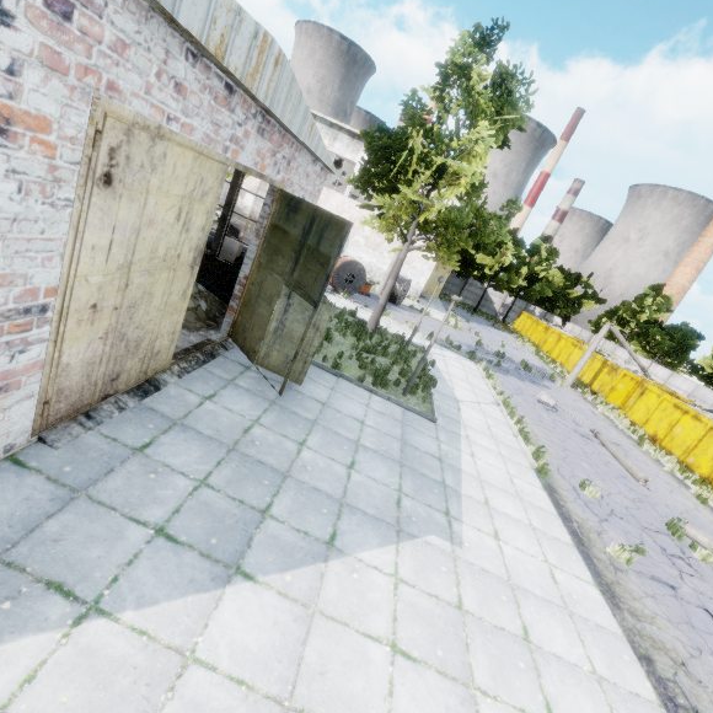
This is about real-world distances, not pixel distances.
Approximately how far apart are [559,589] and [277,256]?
8422 mm

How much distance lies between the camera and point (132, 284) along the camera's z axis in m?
5.31

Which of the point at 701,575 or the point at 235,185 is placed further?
the point at 235,185

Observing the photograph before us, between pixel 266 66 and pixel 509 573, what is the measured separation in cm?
871

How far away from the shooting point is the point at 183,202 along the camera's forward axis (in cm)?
561

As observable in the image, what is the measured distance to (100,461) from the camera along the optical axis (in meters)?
4.99

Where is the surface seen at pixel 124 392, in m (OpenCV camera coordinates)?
(-3.80, 0.60, 6.31)

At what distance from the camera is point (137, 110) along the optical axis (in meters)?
4.12

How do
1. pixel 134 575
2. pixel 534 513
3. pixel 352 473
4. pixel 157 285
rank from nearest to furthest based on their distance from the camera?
pixel 134 575 → pixel 157 285 → pixel 352 473 → pixel 534 513

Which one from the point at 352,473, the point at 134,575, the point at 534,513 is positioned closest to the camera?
the point at 134,575

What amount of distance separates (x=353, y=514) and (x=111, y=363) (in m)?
4.32

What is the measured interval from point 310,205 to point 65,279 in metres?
5.11

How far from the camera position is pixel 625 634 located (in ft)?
21.1

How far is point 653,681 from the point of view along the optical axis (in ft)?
19.0

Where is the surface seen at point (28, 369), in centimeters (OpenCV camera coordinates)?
(-363, 14, 424)

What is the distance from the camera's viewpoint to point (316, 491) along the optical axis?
633cm

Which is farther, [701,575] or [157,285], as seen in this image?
[701,575]

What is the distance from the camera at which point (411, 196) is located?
13426 mm

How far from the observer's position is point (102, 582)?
147 inches

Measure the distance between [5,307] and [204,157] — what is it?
10.9 ft

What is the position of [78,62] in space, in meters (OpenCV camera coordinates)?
(-2.38, -2.51, 3.30)

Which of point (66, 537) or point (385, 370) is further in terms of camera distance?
point (385, 370)

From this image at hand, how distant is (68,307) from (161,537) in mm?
2836
